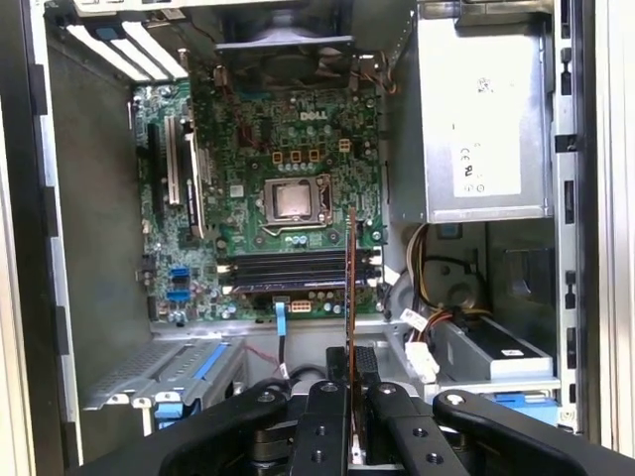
[request] what is distance of the point at 295,106 to the camera
In millimetres, please. No need to be exact. Reply in plain English.
[reply] Looking through the camera, the point at 295,106 is about 389 mm away.
[request] Would you say the processor socket at 295,201 or the grey power supply at 486,119 is farther from the camera? Reply in plain English.
[reply] Measured from the camera, the farther of the processor socket at 295,201 and the grey power supply at 486,119 is the processor socket.
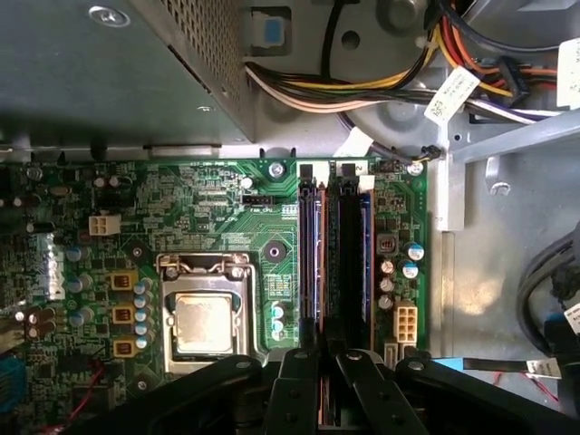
[request] what is distance of the processor socket at 204,322 to the camera
In millimetres, please. No need to be exact. Reply in plain English.
[reply] Looking through the camera, the processor socket at 204,322 is about 190 mm away.
[request] Would you say the grey power supply at 109,73 or the green motherboard at 209,207 is farther from the camera? Reply in plain English.
[reply] Measured from the camera, the farther of the grey power supply at 109,73 and the green motherboard at 209,207 is the green motherboard.
